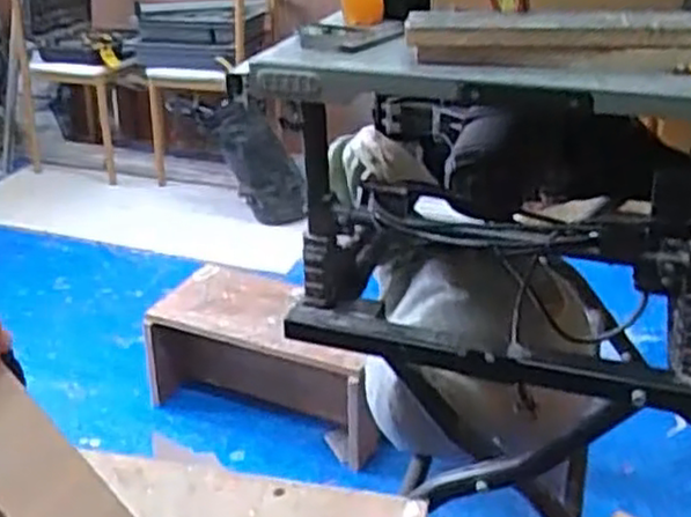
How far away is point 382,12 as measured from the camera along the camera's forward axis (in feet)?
3.314

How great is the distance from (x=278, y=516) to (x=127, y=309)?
57.38 inches

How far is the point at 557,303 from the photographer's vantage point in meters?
1.157

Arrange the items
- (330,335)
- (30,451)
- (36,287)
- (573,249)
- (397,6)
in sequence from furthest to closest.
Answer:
(36,287), (397,6), (330,335), (573,249), (30,451)

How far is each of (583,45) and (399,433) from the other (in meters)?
0.581

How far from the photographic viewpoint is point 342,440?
1.638 meters

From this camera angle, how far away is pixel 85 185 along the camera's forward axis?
2697 mm

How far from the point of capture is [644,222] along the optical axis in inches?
32.44

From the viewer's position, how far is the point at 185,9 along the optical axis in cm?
248.3

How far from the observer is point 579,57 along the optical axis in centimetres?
79.5

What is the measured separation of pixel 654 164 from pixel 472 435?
1.436ft

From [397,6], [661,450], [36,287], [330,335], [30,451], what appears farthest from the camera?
[36,287]

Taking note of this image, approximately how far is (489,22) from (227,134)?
1772 mm

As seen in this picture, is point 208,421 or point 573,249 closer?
point 573,249

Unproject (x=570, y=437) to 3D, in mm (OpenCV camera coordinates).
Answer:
(235, 187, 895)

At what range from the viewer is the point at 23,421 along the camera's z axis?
1.274 feet

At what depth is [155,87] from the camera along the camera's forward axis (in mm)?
2698

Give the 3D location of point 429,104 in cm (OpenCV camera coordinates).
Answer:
(11.4, -20.9, 110.8)

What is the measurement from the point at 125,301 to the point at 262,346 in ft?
2.175

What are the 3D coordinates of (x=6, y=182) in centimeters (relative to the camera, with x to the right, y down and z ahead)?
(-116.2, -26.1, 273.8)

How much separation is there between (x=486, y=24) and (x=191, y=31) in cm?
184.0

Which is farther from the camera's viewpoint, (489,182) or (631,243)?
(489,182)
